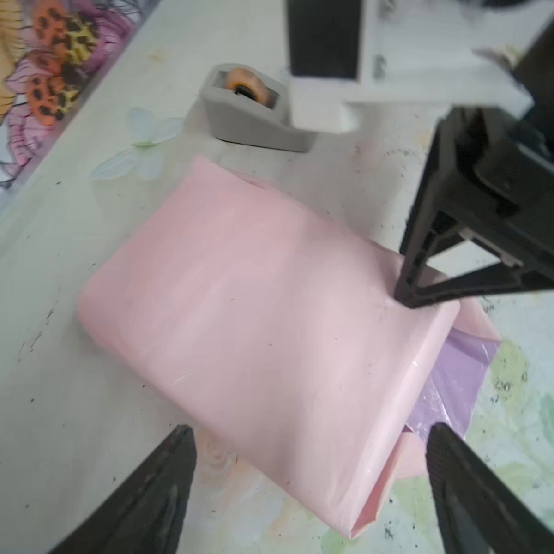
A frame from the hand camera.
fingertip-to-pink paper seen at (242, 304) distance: 0.111m.
